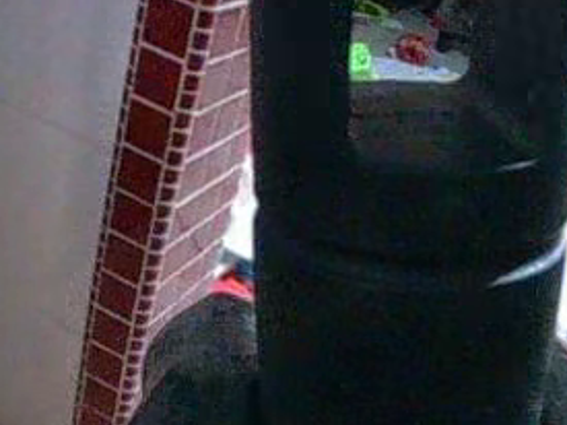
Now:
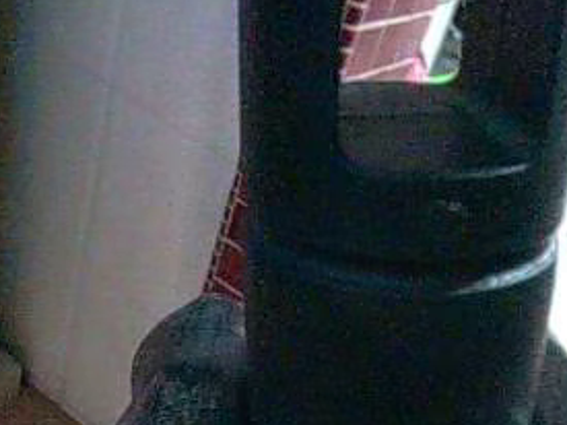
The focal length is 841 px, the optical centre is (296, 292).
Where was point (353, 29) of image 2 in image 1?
[211, 10]
